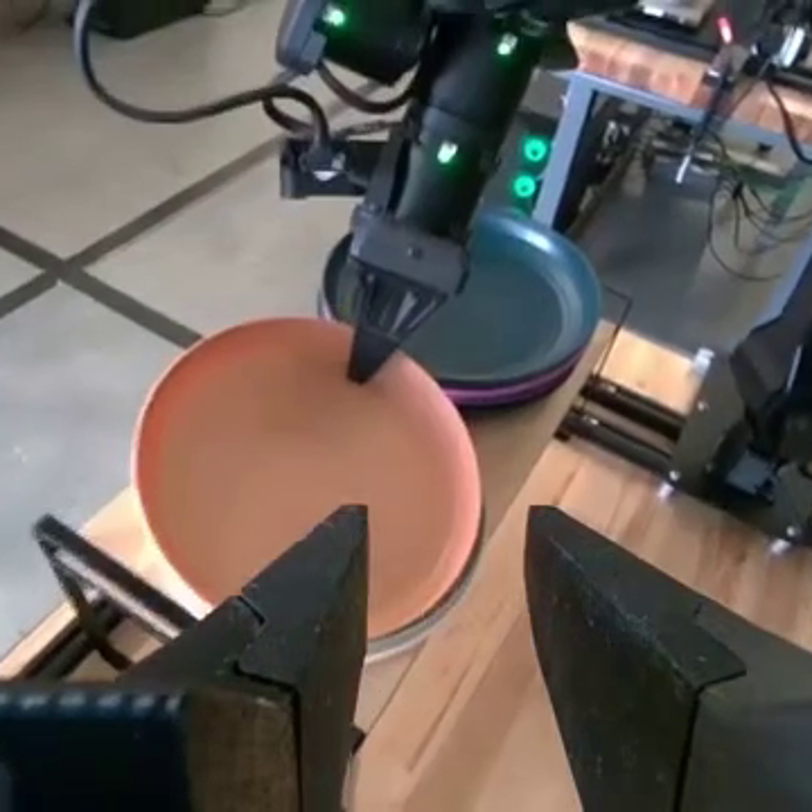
The left/right gap between the gripper fingers and the terracotta plate at (307, 461) measures 6.0 cm left.
The terracotta plate at (307, 461) lies ahead of the gripper tips, along the gripper axis, by 30.1 cm.
